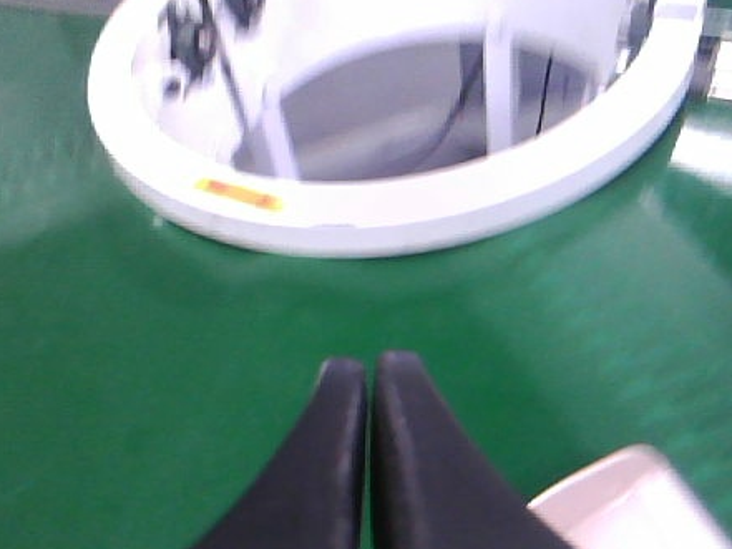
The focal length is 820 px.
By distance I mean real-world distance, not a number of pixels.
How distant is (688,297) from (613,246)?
0.063 metres

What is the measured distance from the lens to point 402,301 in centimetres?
57.4

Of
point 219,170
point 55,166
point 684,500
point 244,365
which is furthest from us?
point 55,166

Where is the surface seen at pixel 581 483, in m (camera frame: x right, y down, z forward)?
(0.110, 0.106, 0.431)

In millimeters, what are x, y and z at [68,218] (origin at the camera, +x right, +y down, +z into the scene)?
(-249, -48, 689)

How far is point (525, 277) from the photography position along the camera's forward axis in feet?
1.873

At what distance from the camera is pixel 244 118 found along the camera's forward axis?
1040mm

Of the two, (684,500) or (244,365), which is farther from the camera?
(244,365)

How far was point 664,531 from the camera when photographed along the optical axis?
0.442 metres

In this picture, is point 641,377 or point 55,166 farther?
point 55,166

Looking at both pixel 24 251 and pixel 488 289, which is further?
pixel 24 251

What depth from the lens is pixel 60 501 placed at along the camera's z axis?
0.510 meters

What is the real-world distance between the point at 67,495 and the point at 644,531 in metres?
0.334

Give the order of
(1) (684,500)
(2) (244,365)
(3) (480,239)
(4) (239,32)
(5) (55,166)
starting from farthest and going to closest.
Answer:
(4) (239,32) → (5) (55,166) → (3) (480,239) → (2) (244,365) → (1) (684,500)

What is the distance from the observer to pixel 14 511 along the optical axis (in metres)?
0.511

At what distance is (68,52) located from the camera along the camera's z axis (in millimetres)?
882

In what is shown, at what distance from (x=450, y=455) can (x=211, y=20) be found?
0.890m

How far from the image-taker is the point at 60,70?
33.69 inches

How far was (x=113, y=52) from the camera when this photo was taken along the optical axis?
2.576 ft

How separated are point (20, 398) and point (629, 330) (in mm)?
407

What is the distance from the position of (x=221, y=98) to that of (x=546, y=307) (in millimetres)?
562

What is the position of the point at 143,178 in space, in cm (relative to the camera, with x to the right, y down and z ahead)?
(-17.7, -7.7, 64.7)

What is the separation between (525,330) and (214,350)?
211 mm
